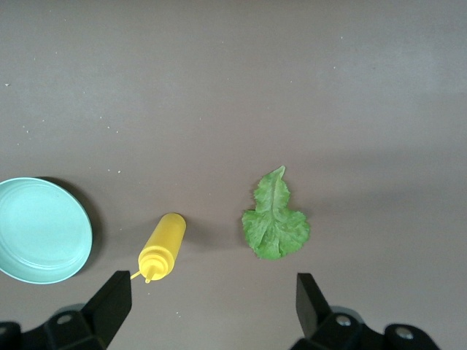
**In 'from the camera, the leaf is on the ___ of the yellow squeeze bottle seen at (x=157, y=255)', which option is correct, left or right?**
Right

**If this photo were printed on clear film and viewed from the back, would the yellow squeeze bottle seen at (x=157, y=255) be on the left or right of the leaf?**
Right

